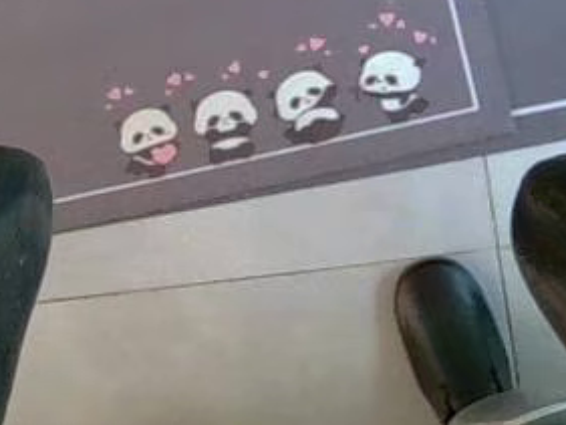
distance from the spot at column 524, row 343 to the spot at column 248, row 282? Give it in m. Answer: Just about 0.214 m.
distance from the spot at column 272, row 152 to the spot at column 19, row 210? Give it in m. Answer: Just about 0.559 m.
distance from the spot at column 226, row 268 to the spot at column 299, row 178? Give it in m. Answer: Just about 0.094 m.
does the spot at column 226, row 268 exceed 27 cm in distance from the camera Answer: Yes.
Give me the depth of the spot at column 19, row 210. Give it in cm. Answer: Depth: 8.7 cm.
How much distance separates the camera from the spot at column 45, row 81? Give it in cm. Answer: About 66.3 cm from the camera.
